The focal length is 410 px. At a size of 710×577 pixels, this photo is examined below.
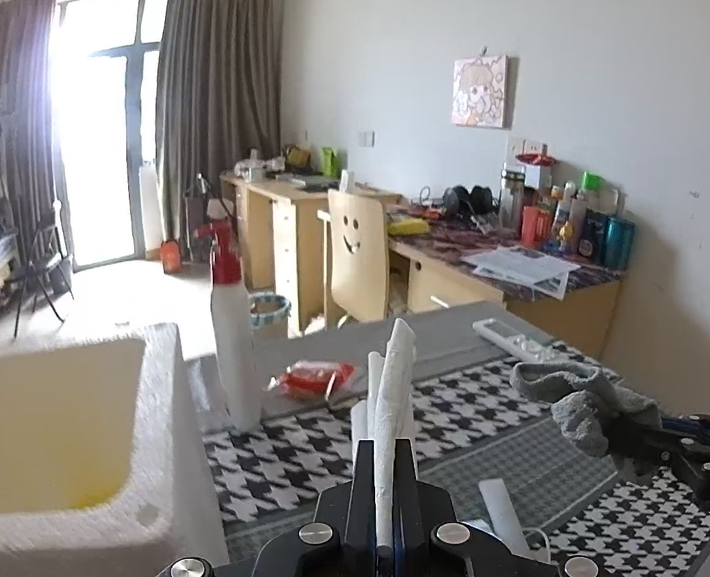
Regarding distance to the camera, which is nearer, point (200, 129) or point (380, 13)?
point (380, 13)

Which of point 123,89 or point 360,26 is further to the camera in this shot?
point 123,89

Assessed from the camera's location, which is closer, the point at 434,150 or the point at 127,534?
the point at 127,534

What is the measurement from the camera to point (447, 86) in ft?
5.386

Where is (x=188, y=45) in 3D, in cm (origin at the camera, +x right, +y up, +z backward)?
(-146.9, 218.4, -298.1)

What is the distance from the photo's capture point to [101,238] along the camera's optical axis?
3.304 meters

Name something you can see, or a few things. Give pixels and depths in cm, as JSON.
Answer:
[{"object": "white foam box", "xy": [43, 449], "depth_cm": 21.4}, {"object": "houndstooth table", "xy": [311, 455], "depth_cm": 35.8}, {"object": "white roll", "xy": [502, 512], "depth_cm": 27.7}]

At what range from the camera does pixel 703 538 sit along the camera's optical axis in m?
0.221

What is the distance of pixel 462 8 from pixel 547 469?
5.948ft

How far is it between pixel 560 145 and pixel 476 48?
59.1cm

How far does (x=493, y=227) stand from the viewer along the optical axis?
129.3cm

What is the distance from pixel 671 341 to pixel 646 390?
18.2cm

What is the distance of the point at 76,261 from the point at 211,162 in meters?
1.556

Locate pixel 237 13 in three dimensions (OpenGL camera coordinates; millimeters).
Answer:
(-1095, 2543, -3065)

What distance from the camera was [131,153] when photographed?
322.4 centimetres

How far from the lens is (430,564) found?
6.6 centimetres

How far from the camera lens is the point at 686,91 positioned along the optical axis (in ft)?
2.523

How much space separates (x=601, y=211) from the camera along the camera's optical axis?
3.622 feet
